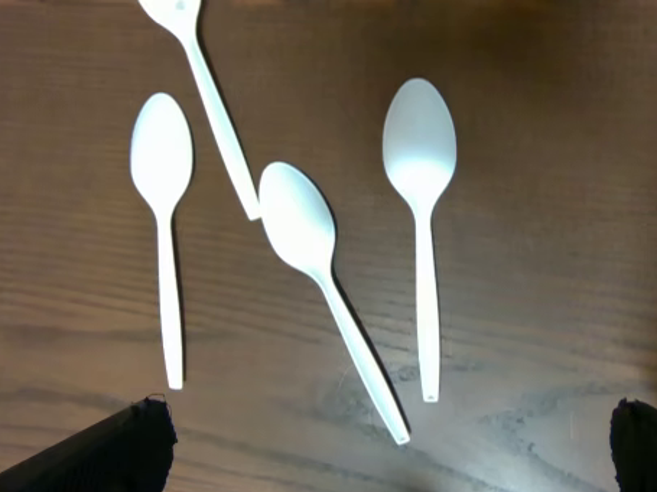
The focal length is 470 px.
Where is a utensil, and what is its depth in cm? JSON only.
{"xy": [419, 134], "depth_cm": 23.9}
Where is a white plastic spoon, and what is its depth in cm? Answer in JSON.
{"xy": [162, 145], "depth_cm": 26.0}
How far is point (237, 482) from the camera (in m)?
0.282
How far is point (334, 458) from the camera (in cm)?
27.1
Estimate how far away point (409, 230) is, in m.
0.248
